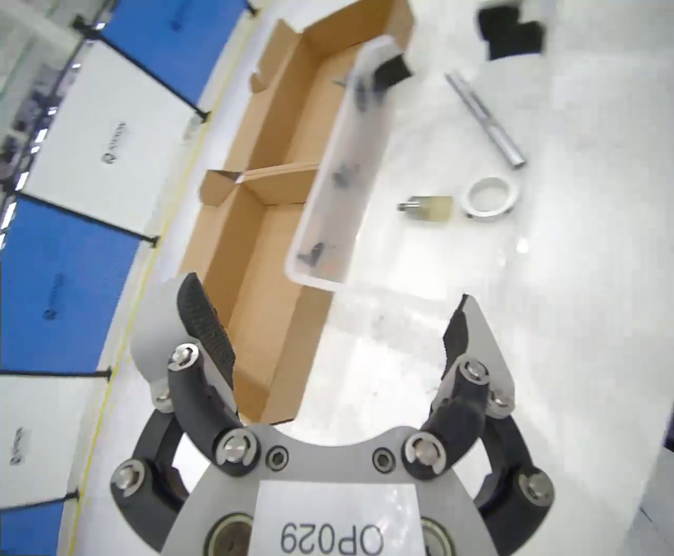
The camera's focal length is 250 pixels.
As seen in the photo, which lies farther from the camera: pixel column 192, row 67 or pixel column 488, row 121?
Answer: Pixel column 192, row 67.
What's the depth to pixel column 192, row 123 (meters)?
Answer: ~2.62 m.
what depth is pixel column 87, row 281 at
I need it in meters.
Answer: ~2.16 m.
